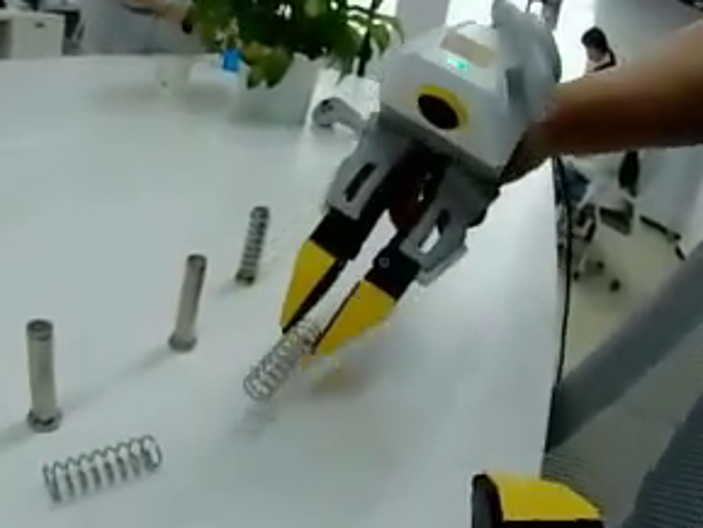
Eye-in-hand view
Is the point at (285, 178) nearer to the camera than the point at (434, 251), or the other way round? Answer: The point at (434, 251).
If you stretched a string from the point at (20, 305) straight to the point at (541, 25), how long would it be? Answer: Approximately 331 mm.
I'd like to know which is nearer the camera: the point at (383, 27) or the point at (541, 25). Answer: The point at (541, 25).
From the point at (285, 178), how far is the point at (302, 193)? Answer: Approximately 46 mm.
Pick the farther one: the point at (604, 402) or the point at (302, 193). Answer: The point at (302, 193).
